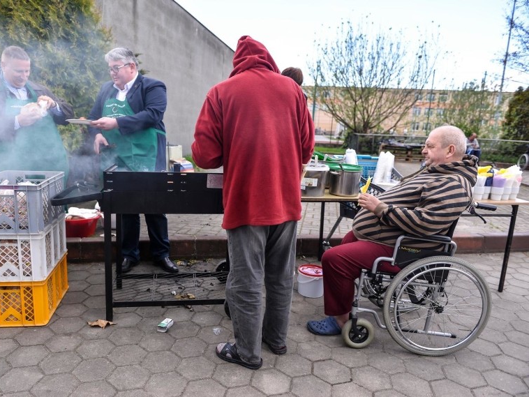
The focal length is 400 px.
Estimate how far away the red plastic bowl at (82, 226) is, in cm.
438.3
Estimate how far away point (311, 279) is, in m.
3.479
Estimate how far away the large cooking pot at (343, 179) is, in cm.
324.0
